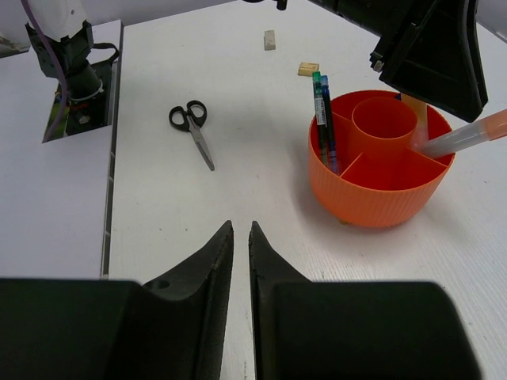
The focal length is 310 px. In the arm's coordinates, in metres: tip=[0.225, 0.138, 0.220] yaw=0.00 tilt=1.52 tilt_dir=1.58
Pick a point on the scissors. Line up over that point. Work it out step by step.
Scissors: pixel (192, 123)
Going straight down, the gripper lands at: (268, 330)
Error right in the picture ~ -0.117 m
Error up in the picture ~ 0.318 m
Picture right, in the arm's axes = (cos(yaw), sin(yaw)) = (cos(0.00), sin(0.00)) = (1.000, 0.000)
Picture up, in the arm's axes = (-sin(yaw), cos(yaw)) = (0.000, 1.000)
Move = error right * picture right + error up * picture up = -0.117 * (1.000, 0.000) + 0.318 * (0.000, 1.000) = (-0.117, 0.318) m
Goal = tip + move = (0.225, 0.138) + (-0.117, 0.318) = (0.108, 0.456) m
Distance to move = sqrt((-0.117)**2 + 0.318**2) = 0.339 m
Lined up before moving (within 0.02 m)? 0.339 >= 0.02, so no
